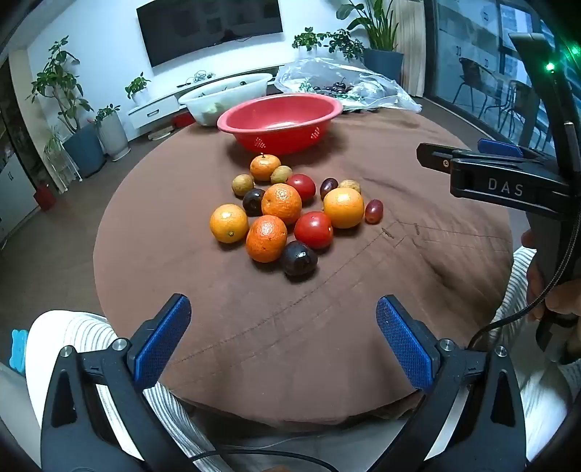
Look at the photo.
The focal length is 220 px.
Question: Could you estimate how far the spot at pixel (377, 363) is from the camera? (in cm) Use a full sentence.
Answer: The spot at pixel (377, 363) lies at roughly 12.7 cm from the camera.

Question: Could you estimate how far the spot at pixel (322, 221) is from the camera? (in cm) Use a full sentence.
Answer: The spot at pixel (322, 221) lies at roughly 18.9 cm from the camera.

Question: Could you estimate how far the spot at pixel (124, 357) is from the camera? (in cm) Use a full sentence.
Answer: The spot at pixel (124, 357) lies at roughly 5.6 cm from the camera.

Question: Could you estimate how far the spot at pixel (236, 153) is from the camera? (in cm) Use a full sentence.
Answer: The spot at pixel (236, 153) lies at roughly 35.4 cm from the camera.

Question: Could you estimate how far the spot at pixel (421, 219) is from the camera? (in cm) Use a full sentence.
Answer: The spot at pixel (421, 219) lies at roughly 21.0 cm from the camera.

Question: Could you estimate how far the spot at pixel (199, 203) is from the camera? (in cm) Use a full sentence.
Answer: The spot at pixel (199, 203) lies at roughly 27.5 cm from the camera.

